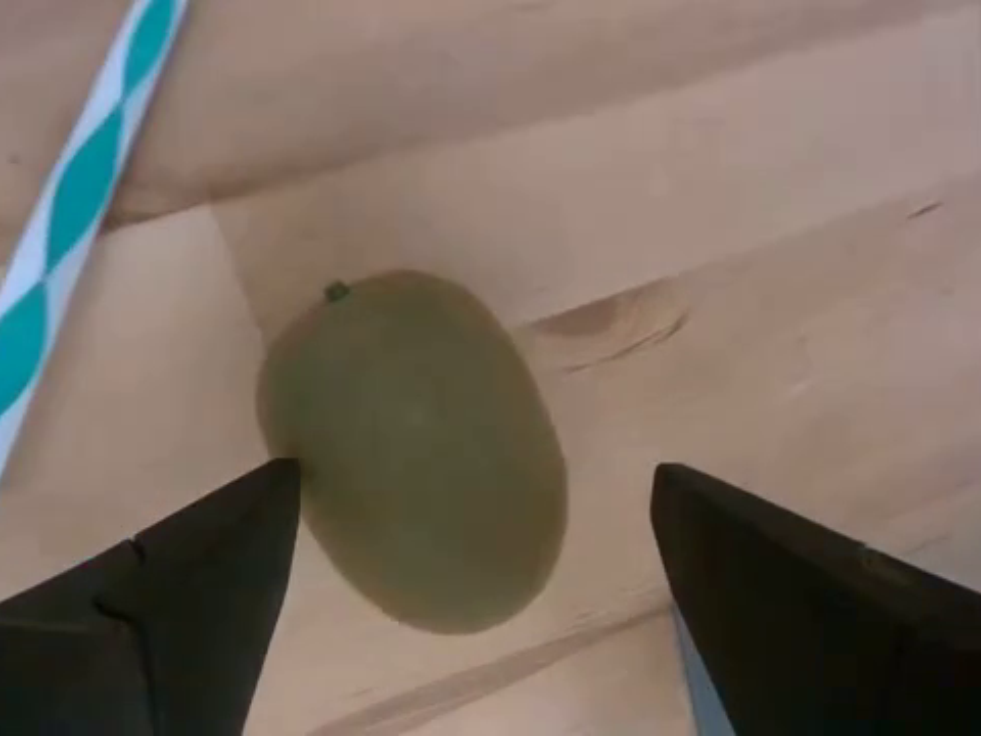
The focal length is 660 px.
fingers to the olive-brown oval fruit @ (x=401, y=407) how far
Close to 2.6 centimeters.

